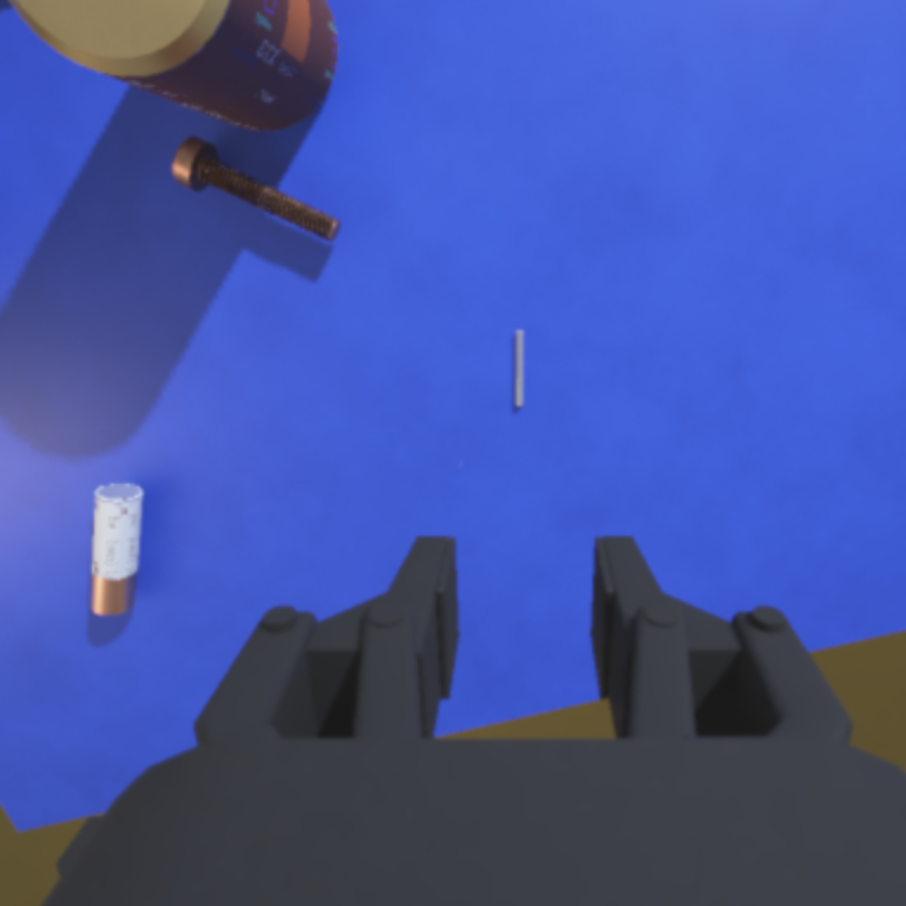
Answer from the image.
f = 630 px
Query: If the hand keeps moving straight where it points, how far until the fingertips are level with the bolt (cm)?
Result: 20.7
Query: how much further forward from the gripper tips to the driver bit
I need it in cm.
Result: 21.2
Query: The battery or the spot at (x=609, y=522) — which is the hand nearer to?
Result: spot at (x=609, y=522)
Query: Could you work out how far sideways the hand needs to shift to line up with the bolt (cm)? Count right as positive.
Result: -14.3
Query: Determine the left-right offset of the driver bit from the fingertips. I need it in cm. Count right as positive.
Result: -0.4
